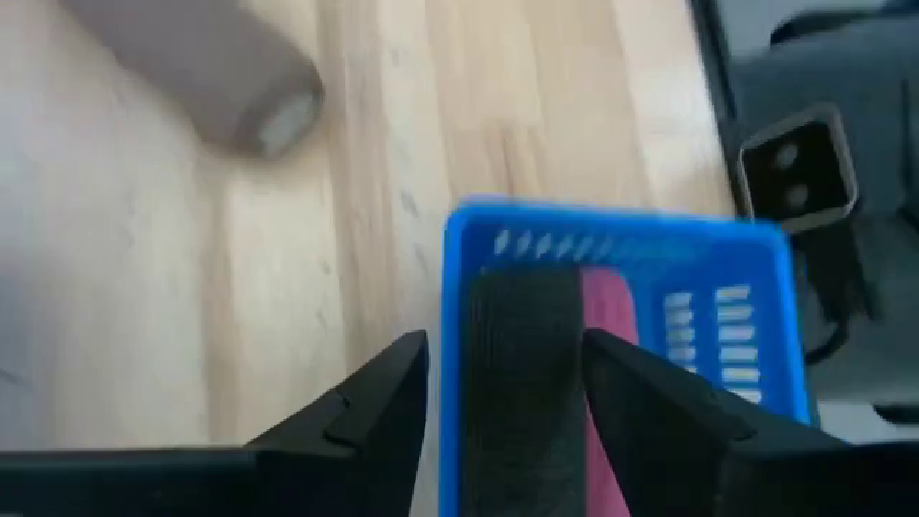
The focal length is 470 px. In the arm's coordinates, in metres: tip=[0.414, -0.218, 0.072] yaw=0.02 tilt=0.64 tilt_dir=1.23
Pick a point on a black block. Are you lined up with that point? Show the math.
Black block: at (520, 388)
Where the gripper would land, going straight down: (491, 347)
Gap right in the picture ≈ 0.007 m
Gap up in the picture ≈ -0.010 m
Picture right, in the arm's axes = (cos(yaw), sin(yaw)) = (cos(0.02), sin(0.02)) = (1.000, 0.020)
Picture up, in the arm's axes = (-sin(yaw), cos(yaw)) = (-0.020, 1.000)
Move = gap right · picture right + gap up · picture up = 0.007 · (1.000, 0.020) + (-0.010) · (-0.020, 1.000) = (0.007, -0.010) m
Goal = tip + move = (0.414, -0.218) + (0.007, -0.010) = (0.421, -0.228) m
Distance to move = √(0.007² + (-0.010)²) = 0.012 m
Lined up (within 0.02 m)? 0.012 < 0.02, so yes
